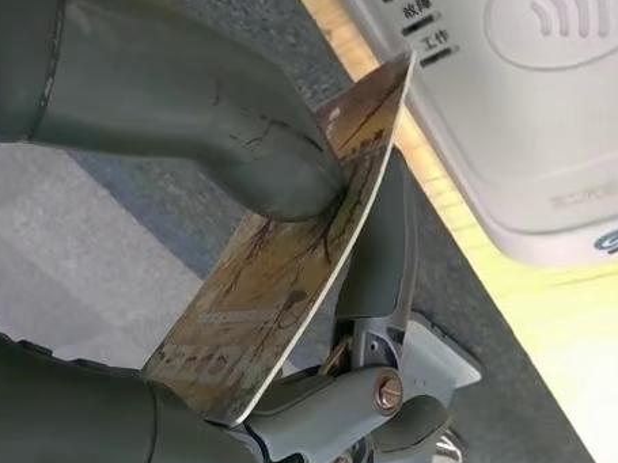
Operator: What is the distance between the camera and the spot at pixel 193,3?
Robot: 99.6 cm, roughly.
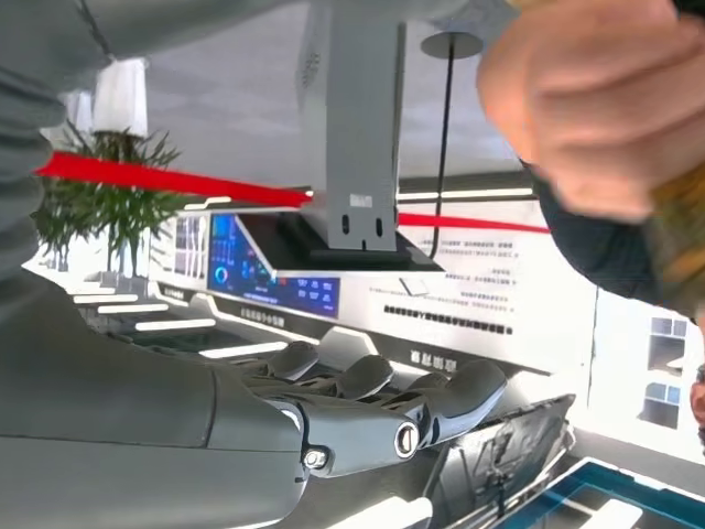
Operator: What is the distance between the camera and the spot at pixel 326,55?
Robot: 117.1 cm, roughly.
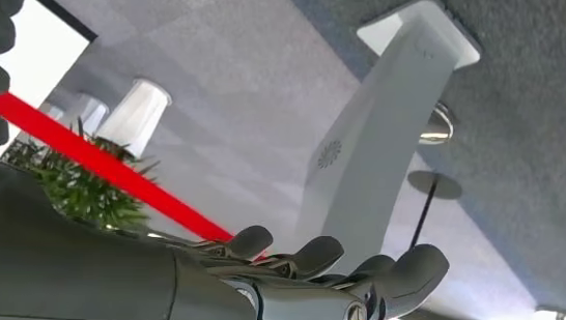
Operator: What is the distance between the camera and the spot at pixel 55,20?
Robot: 242.0 cm, roughly.
